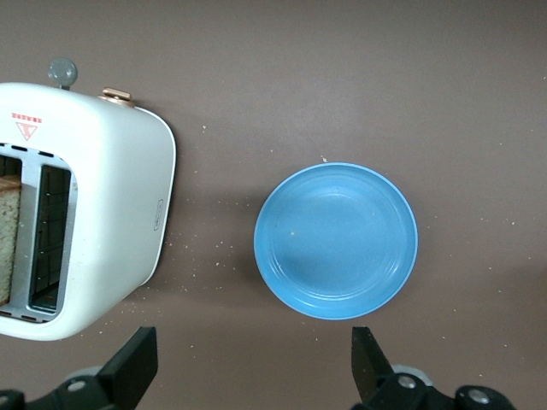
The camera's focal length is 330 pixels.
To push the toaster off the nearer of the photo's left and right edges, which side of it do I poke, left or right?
right
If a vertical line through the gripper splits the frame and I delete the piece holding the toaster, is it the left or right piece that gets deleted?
left
